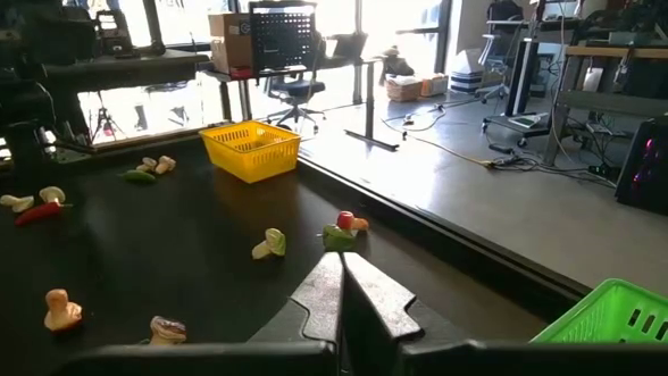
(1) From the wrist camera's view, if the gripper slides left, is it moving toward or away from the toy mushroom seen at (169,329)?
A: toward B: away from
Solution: A
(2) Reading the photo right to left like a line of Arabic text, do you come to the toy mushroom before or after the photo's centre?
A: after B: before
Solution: A
